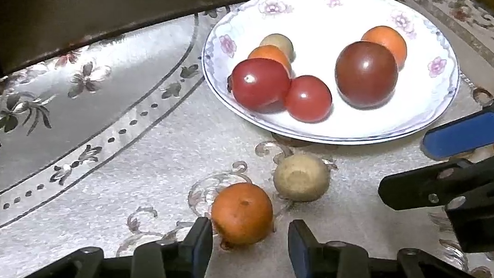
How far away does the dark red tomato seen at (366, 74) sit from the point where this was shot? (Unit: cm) 19.4 centimetres
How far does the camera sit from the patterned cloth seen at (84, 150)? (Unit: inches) 8.7 inches
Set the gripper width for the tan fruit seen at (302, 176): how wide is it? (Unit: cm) 3.0 centimetres
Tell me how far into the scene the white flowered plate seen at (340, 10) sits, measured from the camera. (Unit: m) 0.277 metres
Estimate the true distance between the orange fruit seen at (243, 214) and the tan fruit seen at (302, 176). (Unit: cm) 3.7 centimetres
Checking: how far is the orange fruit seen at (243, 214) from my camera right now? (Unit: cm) 15.9 centimetres
